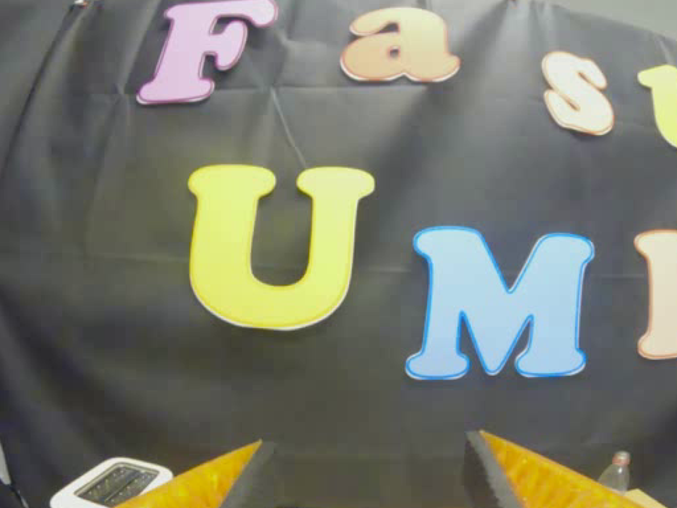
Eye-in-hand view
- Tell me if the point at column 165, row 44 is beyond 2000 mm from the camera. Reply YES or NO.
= NO
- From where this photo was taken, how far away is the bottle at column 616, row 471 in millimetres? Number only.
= 525
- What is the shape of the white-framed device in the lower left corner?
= It appears rectangular with rounded corners.
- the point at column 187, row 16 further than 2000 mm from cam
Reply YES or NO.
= NO
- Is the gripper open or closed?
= The gripper is open.
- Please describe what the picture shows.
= The picture shows colorful letter cutouts on a dark fabric backdrop, with two orange gripper fingers, a white-framed device and a clear bottle along the lower edge.
